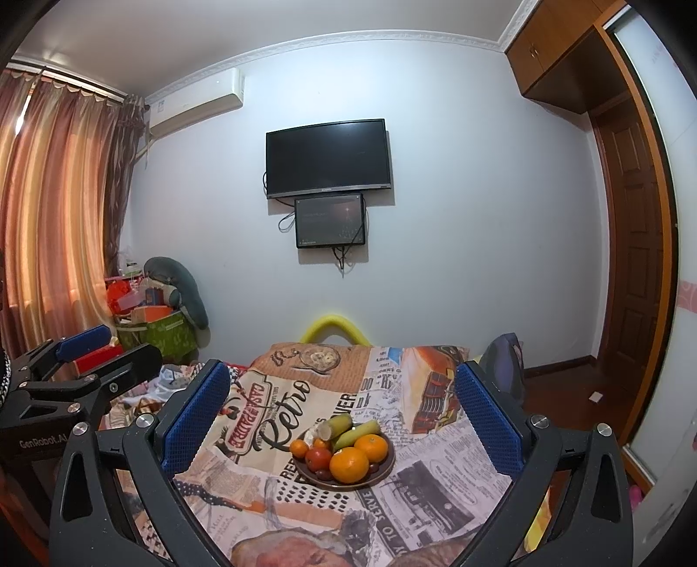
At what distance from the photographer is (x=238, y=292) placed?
66.14 inches

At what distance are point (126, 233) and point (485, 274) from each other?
2708 millimetres

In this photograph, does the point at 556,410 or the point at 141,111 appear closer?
the point at 556,410

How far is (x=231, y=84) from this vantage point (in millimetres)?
1316

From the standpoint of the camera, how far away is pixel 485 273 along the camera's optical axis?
4.842 feet

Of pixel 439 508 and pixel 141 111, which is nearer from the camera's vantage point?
pixel 439 508

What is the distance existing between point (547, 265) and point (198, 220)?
239.0cm

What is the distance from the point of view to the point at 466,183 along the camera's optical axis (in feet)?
4.606

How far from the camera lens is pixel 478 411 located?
0.292 feet

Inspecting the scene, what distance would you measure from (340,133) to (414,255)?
33.00 inches

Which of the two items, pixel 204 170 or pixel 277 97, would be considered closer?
pixel 277 97

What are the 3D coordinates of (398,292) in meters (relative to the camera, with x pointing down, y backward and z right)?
(0.017, -1.560, 0.338)

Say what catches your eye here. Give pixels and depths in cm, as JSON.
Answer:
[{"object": "dark round plate", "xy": [383, 465], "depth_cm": 41.3}, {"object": "newspaper-print cloth", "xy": [262, 428], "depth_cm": 52.7}, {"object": "red tomato-like fruit", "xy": [318, 458], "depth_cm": 39.7}]

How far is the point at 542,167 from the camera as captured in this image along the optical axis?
1.299 metres

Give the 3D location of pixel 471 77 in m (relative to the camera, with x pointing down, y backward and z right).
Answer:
(-1.440, -1.252, 0.890)

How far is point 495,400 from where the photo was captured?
81 mm

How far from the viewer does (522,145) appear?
51.08 inches

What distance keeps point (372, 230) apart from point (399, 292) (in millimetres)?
394
